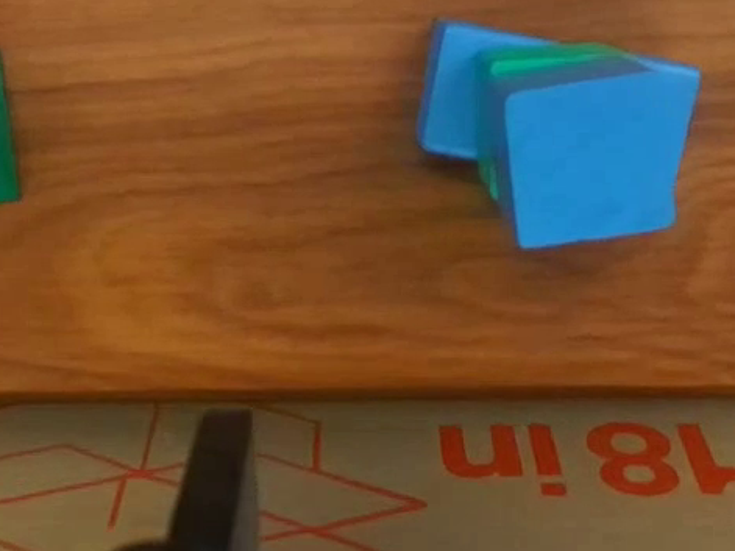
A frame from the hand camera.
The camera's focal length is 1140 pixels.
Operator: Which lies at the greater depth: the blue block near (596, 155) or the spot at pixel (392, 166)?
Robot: The spot at pixel (392, 166) is further away.
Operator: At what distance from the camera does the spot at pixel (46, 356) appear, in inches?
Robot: I'd say 12.3 in.
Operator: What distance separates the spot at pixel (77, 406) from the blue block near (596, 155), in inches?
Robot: Estimated: 7.1 in.
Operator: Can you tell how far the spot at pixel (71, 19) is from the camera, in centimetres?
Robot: Roughly 28.9 cm from the viewpoint.
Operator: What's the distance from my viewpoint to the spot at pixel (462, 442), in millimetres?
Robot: Looks like 318 mm.
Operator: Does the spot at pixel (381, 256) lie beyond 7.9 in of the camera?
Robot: yes
